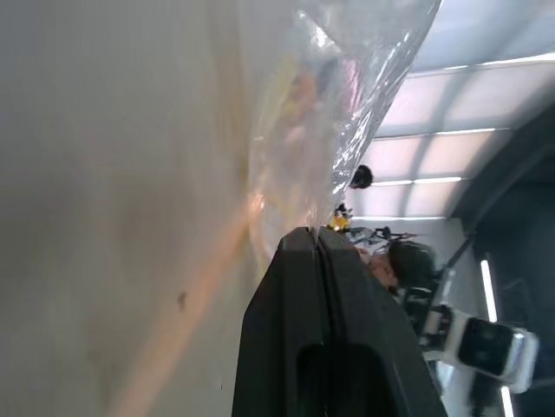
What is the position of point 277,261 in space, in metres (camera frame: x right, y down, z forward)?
(0.000, 0.011, 0.078)

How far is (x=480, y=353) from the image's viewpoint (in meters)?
0.30

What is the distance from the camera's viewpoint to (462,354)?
0.31 meters

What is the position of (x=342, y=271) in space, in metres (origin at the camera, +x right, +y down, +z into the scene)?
(0.014, 0.013, 0.071)

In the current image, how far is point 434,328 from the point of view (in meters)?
0.32

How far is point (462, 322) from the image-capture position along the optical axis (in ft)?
1.05

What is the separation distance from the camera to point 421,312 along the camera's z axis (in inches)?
12.56

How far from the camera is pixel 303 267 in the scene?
0.241ft

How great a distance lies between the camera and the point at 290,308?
0.06m

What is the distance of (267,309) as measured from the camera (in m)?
0.07

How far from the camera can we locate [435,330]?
0.32 metres

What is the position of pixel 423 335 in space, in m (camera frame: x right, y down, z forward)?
(0.139, 0.118, 0.320)

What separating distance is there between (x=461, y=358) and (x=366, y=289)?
1.029 feet
